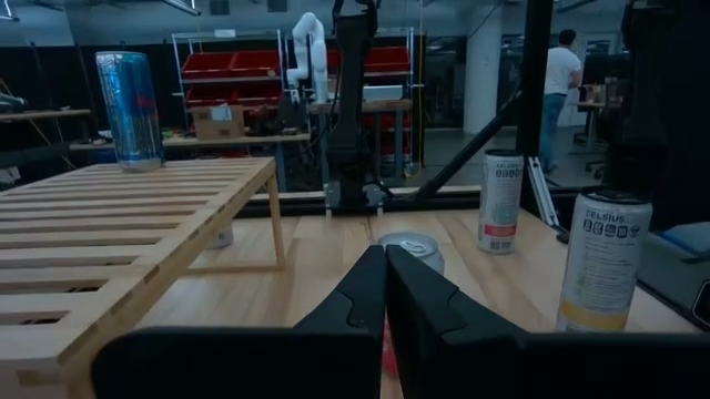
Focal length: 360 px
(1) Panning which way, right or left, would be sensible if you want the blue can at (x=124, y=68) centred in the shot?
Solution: left
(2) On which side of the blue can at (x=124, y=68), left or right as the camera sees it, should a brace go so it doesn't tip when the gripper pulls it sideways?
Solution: right
